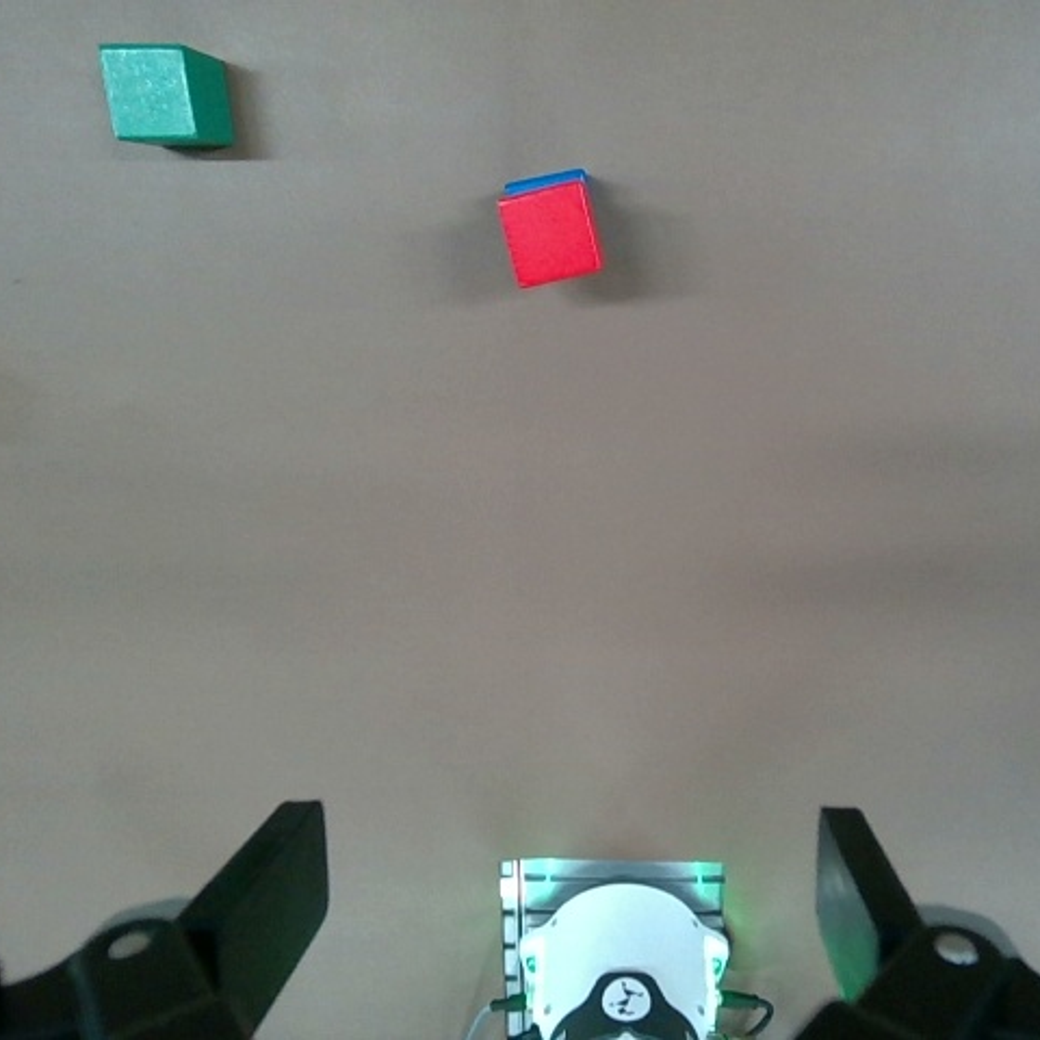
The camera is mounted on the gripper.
- Looking at this photo, which side of the red block @ (551,232) holds the green cube @ (165,87), left or right?
- left
- Suppose the camera faces due south. Is the green cube @ (165,87) on the east or west side of the red block @ (551,232)?
- east
